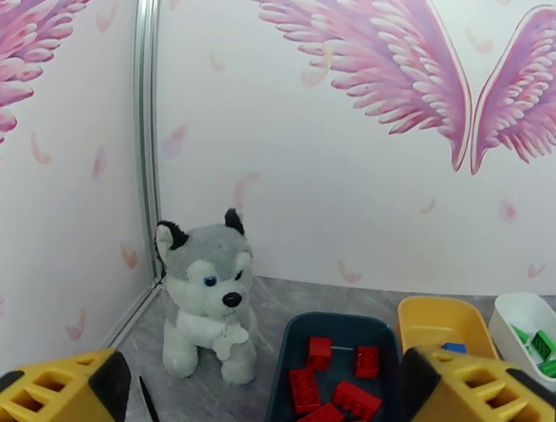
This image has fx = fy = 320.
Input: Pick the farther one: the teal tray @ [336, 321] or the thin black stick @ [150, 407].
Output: the teal tray
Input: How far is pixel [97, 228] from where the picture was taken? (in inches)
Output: around 18.2 in
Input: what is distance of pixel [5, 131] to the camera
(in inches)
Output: around 10.1 in
